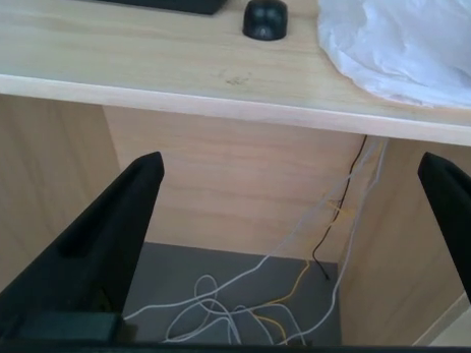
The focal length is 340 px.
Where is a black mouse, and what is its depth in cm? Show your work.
Location: (266, 11)
Edges: (244, 18), (287, 18)
Span in pixels = 287 - 244 = 43 px
Actual span ≈ 4.9 cm
Distance = focal length * actual span / span in pixels = 340 * 4.9 / 43 = 38.7 cm
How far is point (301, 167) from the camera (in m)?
0.92
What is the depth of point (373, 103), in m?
0.30
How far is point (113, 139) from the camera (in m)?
0.89
